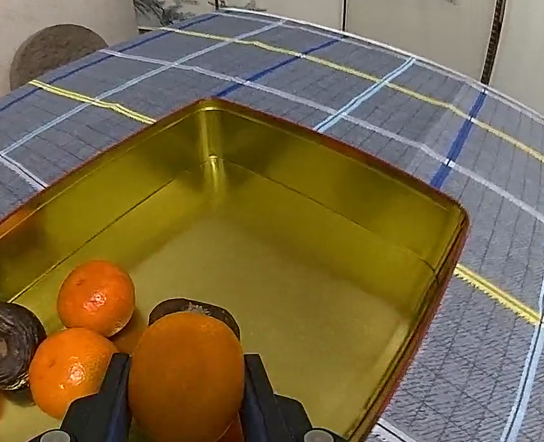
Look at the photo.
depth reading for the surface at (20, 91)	39 centimeters
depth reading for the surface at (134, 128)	31 centimeters
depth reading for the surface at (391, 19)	88 centimeters
